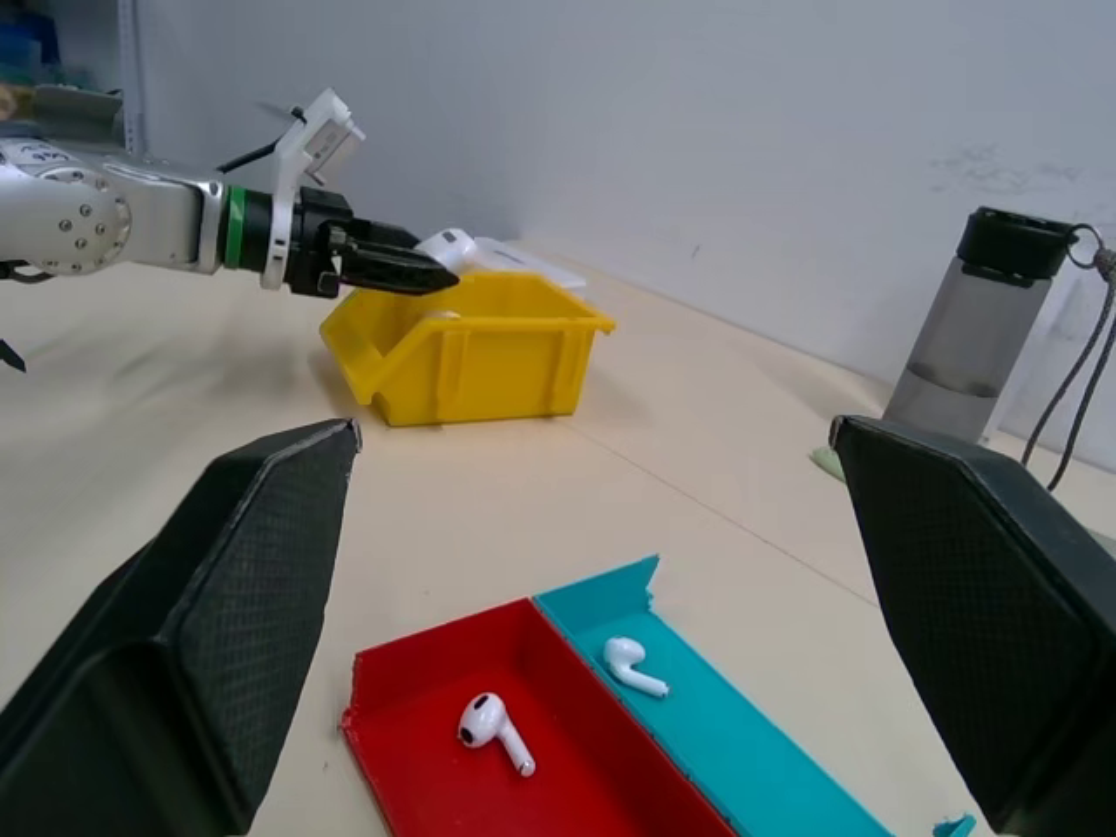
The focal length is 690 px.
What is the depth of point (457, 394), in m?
0.444
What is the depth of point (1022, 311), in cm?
47.4
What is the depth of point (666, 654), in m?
0.305
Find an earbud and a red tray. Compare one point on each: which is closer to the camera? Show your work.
Earbud: at (625, 653), depth ≈ 28.6 cm
Red tray: at (602, 780), depth ≈ 23.6 cm
Comparison: 23.6 < 28.6
Answer: red tray
